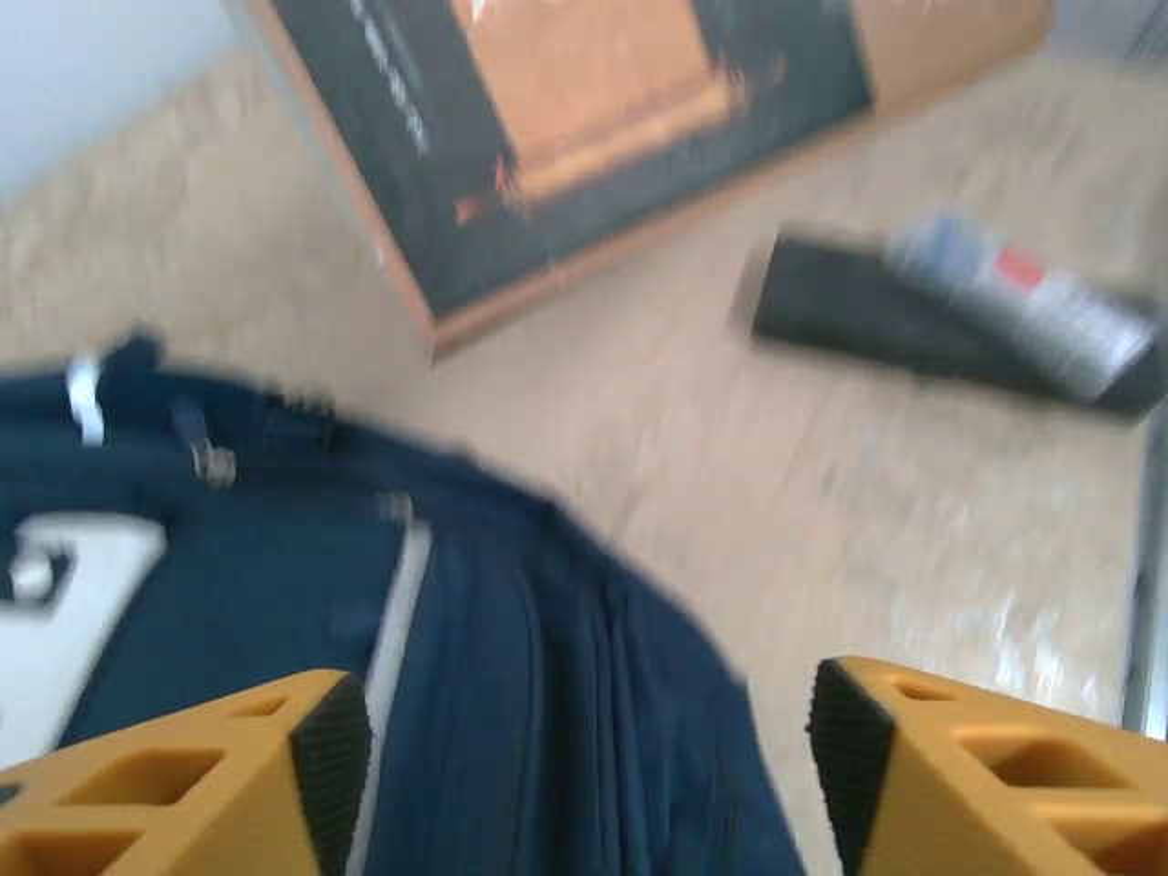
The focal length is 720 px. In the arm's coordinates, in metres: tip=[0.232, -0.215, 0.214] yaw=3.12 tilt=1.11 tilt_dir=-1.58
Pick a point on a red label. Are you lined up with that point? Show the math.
Red label: at (1015, 265)
Where the gripper would land if lowered vertically: (611, 874)
Gap right in the image ≈ 0.206 m
Gap up in the image ≈ 0.251 m
Image right, in the arm's axes = (cos(yaw), sin(yaw)) = (cos(3.12), sin(3.12)) = (-1.000, 0.022)
Image up, in the arm's axes = (-sin(yaw), cos(yaw)) = (-0.022, -1.000)
Move = gap right × image right + gap up × image up = 0.206 × (-1.000, 0.022) + 0.251 × (-0.022, -1.000) = (-0.212, -0.246) m
New position = tip + move = (0.232, -0.215) + (-0.212, -0.246) = (0.020, -0.461) m
Length of the move = √((-0.212)² + (-0.246)²) = 0.325 m
Lined up (within 0.02 m)? 0.325 ≥ 0.02, so no
